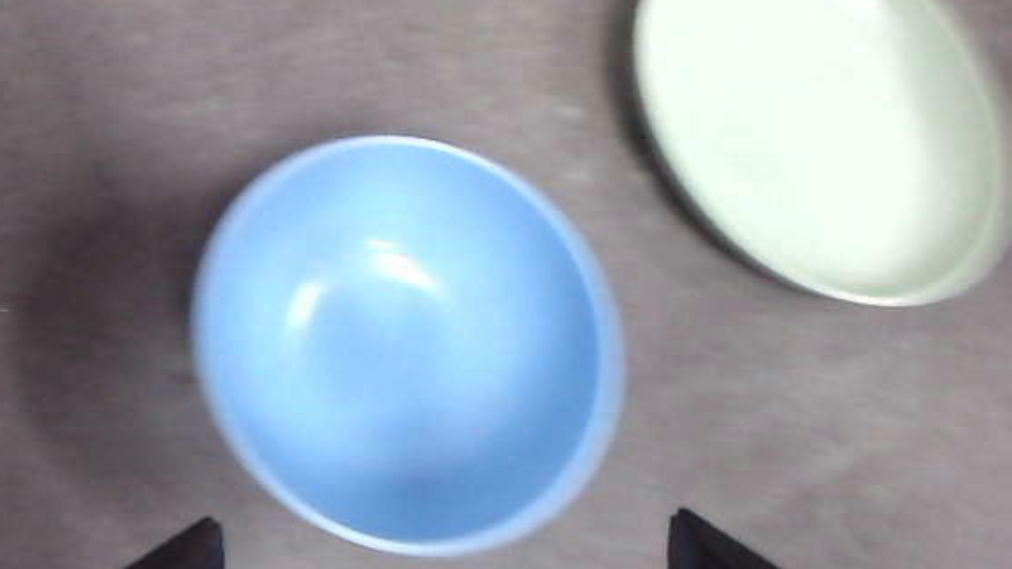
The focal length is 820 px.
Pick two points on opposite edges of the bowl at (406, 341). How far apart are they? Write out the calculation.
True size ≈ 13.7 cm
Edge pixels: (407, 137), (407, 553)
Size in pixels = 553 - 137 = 416 px
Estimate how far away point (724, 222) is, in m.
0.347
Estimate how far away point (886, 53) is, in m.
0.413
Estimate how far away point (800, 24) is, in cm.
40.7
